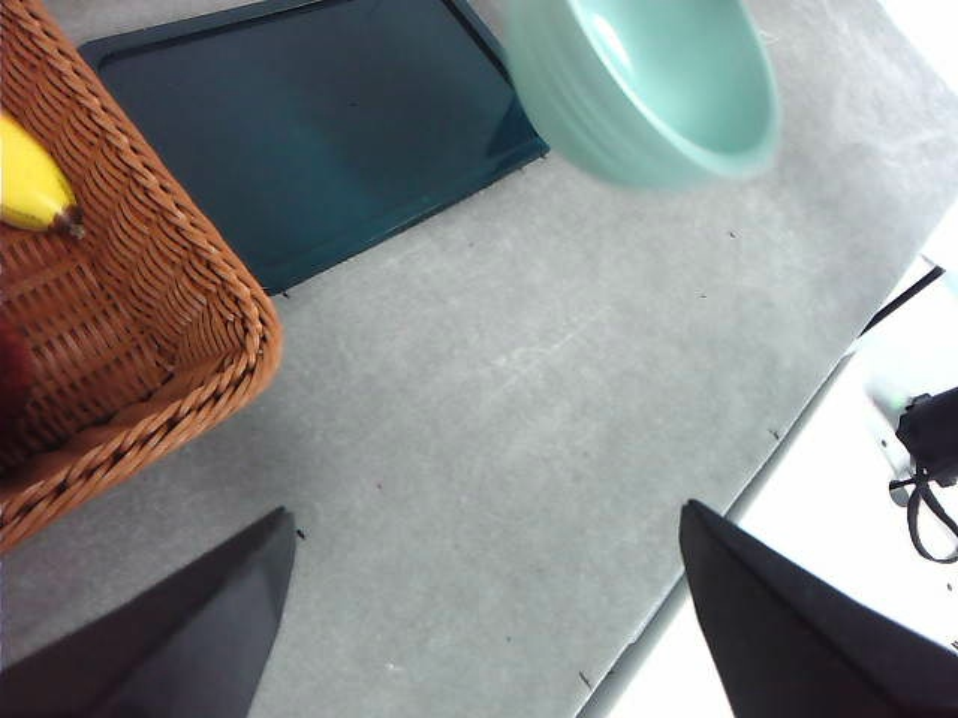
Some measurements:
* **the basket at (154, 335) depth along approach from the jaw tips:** 185 millimetres.
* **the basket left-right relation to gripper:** Left.
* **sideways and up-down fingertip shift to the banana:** 182 millimetres left, 35 millimetres up.
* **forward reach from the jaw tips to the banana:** 172 millimetres.
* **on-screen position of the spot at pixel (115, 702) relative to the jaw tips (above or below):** Below.
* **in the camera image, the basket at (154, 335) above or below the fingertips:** Above.
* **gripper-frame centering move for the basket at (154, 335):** 151 millimetres left, 26 millimetres down.
